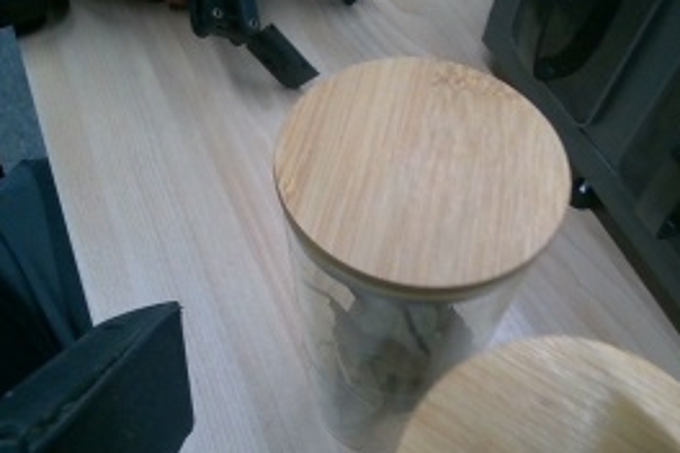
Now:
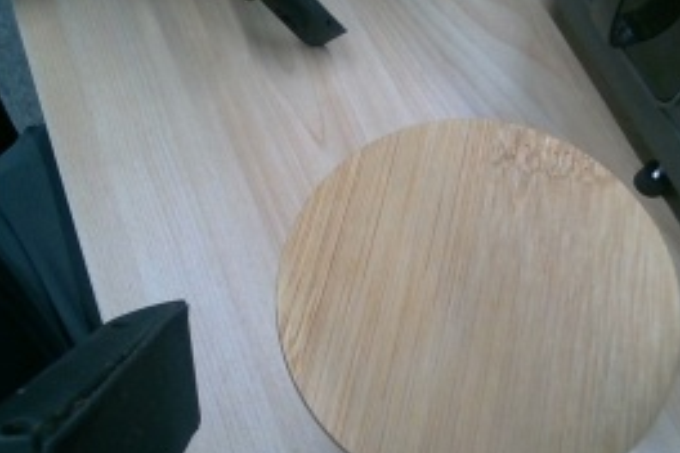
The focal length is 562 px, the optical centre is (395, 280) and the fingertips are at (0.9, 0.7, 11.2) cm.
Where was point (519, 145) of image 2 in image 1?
[450, 73]
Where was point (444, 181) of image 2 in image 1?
[396, 93]
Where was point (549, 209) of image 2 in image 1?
[473, 112]
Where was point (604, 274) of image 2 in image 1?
[513, 150]
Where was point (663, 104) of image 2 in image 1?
[580, 124]
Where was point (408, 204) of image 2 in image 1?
[370, 106]
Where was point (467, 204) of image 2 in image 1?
[414, 106]
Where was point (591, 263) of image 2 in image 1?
[503, 144]
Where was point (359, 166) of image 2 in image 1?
[334, 83]
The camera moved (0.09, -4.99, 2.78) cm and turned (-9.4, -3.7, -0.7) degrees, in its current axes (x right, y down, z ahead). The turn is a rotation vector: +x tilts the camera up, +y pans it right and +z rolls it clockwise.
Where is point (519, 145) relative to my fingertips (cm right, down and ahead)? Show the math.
Same point in image 1: (450, 73)
Lens distortion: small
With the camera's turn undone = (450, 73) rotated by (9.4, 3.7, 0.7) degrees = (496, -41)
Parallax in y = -41 - 145 = -186 px
Pixels from centre = -41 - 280 = -321 px
Depth = (focal length * move down - pixels from centre * move ahead) / parallax = (562 * (-4.99) - (-321) * 2.78) / (-186) = (-2804.38 - (-892.38)) / (-186) = -1912 / (-186) = 10.3 cm
Right of the camera = (x - centre x) * depth / focal length = (519 - 395) * 10.3 / 562 = 2.3 cm
Down from the camera = (y - centre y) * depth / focal length = (145 - 280) * 10.3 / 562 = -2.5 cm
From the fingertips = (right, down, depth) - fingertips = (2.3, -2.5, 10.3) - (0.9, 0.7, 11.2) = (1.4, -3.2, -0.9) cm
If I closed now, would that point be between the fingertips? no
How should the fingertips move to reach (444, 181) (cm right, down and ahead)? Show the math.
Same point in image 1: (396, 93)
Lens distortion: small
With the camera's turn undone = (396, 93) rotated by (9.4, 3.7, 0.7) degrees = (437, -17)
Parallax in y = -17 - 181 = -198 px
Pixels from centre = -17 - 280 = -297 px
Depth = (focal length * move down - pixels from centre * move ahead) / parallax = (562 * (-4.99) - (-297) * 2.78) / (-198) = (-2804.38 - (-825.66)) / (-198) = -1978.72 / (-198) = 10.0 cm
Right of the camera = (x - centre x) * depth / focal length = (444 - 395) * 10.0 / 562 = 0.9 cm
Down from the camera = (y - centre y) * depth / focal length = (181 - 280) * 10.0 / 562 = -1.8 cm
From the fingertips = (right, down, depth) - fingertips = (0.9, -1.8, 10.0) - (0.9, 0.7, 11.2) = (0.0, -2.5, -1.2) cm
If I closed now, would that point be between the fingertips? no
